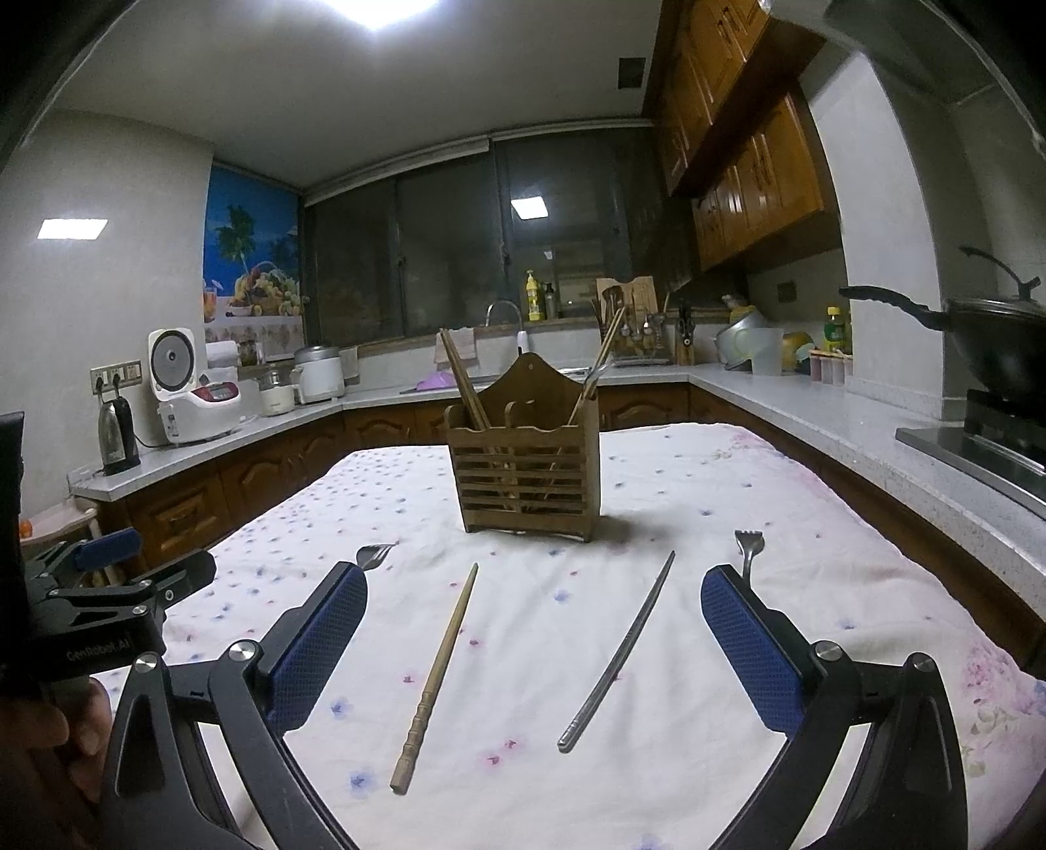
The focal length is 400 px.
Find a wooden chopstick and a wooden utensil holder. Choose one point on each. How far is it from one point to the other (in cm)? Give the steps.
Wooden chopstick: pixel (437, 677), depth ≈ 22.3 cm
Wooden utensil holder: pixel (527, 481), depth ≈ 39.8 cm
Gap across the image ≈ 12.7 cm
Depth gap = 39.8 − 22.3 = 17.5 cm
Straight-line distance = √(gap across the image² + depth gap²) = √(12.7² + 17.5²) = 21.6 cm
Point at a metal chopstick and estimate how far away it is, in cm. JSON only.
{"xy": [618, 661], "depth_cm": 22.5}
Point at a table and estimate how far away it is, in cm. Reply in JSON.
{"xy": [818, 524], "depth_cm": 33.4}
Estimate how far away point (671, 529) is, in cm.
38.5
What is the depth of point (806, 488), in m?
0.42
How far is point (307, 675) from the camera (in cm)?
6.8
